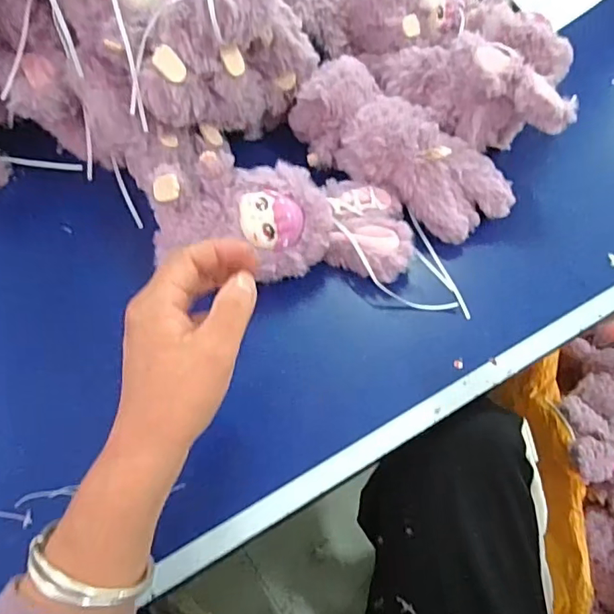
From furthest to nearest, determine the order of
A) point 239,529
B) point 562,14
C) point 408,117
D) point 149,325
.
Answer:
1. point 562,14
2. point 408,117
3. point 239,529
4. point 149,325

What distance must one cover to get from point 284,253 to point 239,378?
114mm

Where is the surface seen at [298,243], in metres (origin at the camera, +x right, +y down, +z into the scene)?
(-0.005, -0.054, 0.461)

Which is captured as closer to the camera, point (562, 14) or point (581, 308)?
point (581, 308)

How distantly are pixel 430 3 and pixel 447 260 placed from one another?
0.310 metres

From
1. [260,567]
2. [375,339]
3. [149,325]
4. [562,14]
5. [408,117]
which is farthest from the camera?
[260,567]

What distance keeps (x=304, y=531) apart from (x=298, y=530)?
0.035 feet

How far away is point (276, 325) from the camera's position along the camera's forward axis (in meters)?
0.445

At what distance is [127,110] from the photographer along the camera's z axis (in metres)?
0.460

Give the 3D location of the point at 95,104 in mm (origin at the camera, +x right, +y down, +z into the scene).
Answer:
(-175, -167, 469)

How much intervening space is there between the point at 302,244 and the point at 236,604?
0.627m

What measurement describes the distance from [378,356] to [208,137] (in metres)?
0.272

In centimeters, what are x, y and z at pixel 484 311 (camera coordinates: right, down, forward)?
(16.3, 0.5, 45.5)

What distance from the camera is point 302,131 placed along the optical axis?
0.542m

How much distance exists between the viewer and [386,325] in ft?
1.466

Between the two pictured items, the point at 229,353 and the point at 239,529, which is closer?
the point at 229,353

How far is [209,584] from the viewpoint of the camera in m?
0.786

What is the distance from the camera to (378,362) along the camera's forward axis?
1.422 feet

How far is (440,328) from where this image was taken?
44.5cm

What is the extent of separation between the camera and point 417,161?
48.1 centimetres

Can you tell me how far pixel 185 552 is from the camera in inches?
13.93

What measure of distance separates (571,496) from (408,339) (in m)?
0.441

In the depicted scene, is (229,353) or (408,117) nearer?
(229,353)
